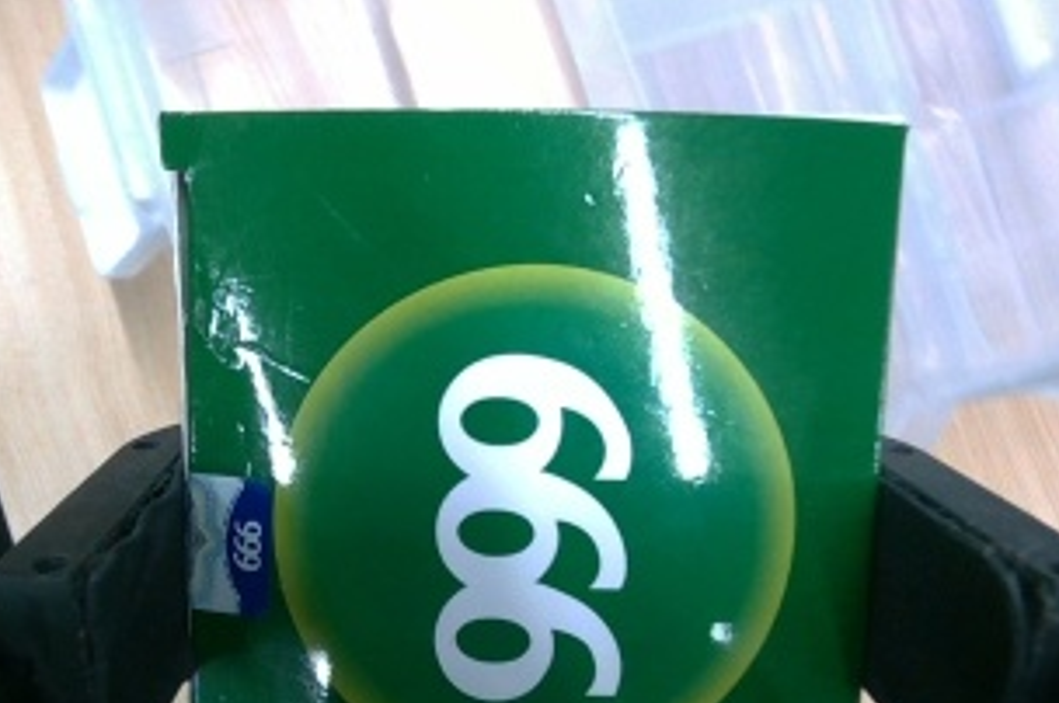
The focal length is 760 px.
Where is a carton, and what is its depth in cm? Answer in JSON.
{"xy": [524, 346], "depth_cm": 7.7}
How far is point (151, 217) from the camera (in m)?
0.21
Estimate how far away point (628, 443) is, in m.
0.08
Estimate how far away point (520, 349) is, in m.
0.08
